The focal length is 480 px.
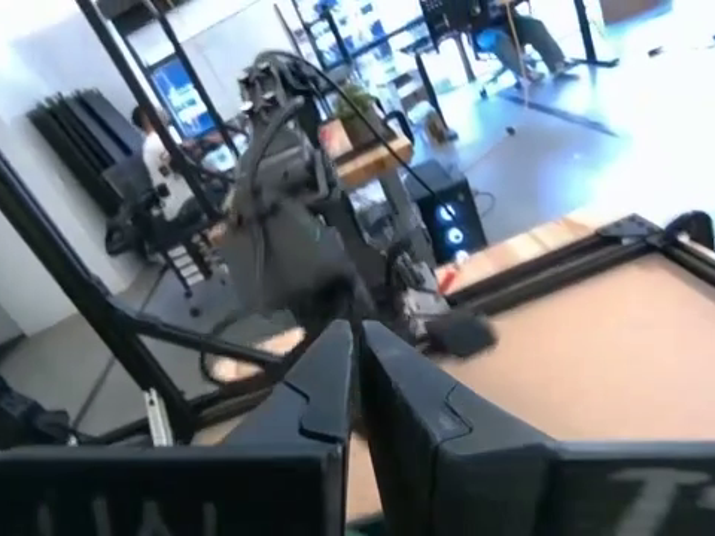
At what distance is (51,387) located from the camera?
3452 mm

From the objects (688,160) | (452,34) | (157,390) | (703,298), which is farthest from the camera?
(452,34)

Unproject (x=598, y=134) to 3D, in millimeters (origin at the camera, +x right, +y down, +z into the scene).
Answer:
(1544, -861, 3251)

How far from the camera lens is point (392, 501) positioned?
0.082 meters

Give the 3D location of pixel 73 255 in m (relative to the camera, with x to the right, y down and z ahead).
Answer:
(-0.376, -0.017, 0.612)

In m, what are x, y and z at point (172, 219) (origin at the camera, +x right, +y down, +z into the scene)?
(-0.755, -0.197, 1.915)

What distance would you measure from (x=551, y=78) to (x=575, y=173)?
2.190m

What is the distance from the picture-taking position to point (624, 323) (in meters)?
0.600

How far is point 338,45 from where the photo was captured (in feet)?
13.539

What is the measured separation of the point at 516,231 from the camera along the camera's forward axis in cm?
268.3

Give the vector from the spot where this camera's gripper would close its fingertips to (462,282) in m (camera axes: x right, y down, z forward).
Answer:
(0.166, 0.005, 0.691)

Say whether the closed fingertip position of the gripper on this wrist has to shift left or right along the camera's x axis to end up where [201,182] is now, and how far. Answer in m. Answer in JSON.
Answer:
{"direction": "left", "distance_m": 0.604}

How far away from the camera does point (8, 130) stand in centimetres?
351.6

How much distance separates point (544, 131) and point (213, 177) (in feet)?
9.051

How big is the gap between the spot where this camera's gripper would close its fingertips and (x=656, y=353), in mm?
544

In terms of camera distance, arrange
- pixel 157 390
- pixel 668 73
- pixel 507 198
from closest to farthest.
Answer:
1. pixel 157 390
2. pixel 507 198
3. pixel 668 73

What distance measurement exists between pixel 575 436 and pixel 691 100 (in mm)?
3403

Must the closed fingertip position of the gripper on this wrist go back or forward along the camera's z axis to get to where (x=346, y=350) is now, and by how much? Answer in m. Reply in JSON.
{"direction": "back", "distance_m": 0.021}

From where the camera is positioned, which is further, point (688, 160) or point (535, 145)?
point (535, 145)

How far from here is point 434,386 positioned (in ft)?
0.249

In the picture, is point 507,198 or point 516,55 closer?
point 507,198

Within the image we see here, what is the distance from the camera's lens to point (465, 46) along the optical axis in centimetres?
455.5

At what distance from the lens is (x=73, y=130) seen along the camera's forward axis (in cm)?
381.1

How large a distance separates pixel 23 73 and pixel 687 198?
4.716 meters

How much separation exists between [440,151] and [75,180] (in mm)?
3185

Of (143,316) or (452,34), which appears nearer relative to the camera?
(143,316)

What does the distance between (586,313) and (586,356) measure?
0.256ft
